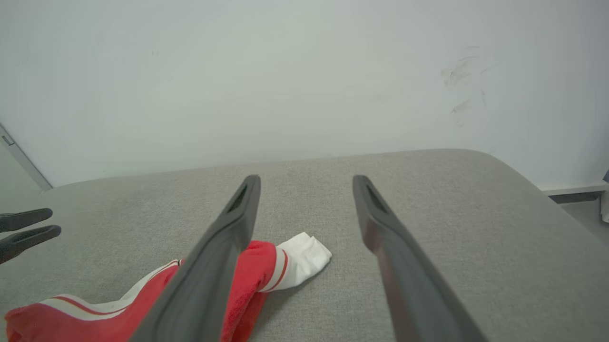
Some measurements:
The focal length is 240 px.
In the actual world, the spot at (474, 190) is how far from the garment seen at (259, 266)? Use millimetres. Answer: 342 millimeters
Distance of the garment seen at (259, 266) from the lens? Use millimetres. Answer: 220 millimeters
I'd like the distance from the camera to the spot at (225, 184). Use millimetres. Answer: 449 millimeters
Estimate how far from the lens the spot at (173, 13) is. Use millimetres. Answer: 526 millimeters
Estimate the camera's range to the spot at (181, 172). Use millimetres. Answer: 535 millimeters
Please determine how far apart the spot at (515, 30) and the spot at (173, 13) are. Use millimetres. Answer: 786 millimeters
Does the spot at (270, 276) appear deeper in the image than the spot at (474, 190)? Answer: no
